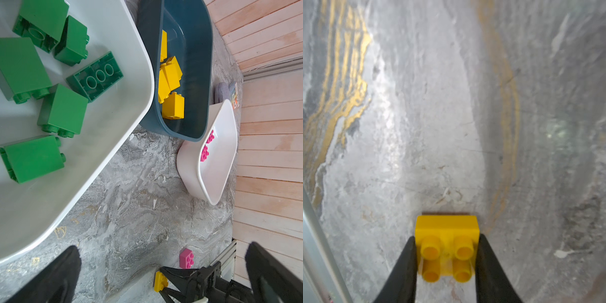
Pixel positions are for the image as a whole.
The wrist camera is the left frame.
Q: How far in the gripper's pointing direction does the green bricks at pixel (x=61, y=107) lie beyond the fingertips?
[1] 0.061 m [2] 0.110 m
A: [2]
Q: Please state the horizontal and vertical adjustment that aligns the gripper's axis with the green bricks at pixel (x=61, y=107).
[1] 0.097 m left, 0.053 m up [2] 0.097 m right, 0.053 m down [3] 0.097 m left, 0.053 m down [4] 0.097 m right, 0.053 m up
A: [1]
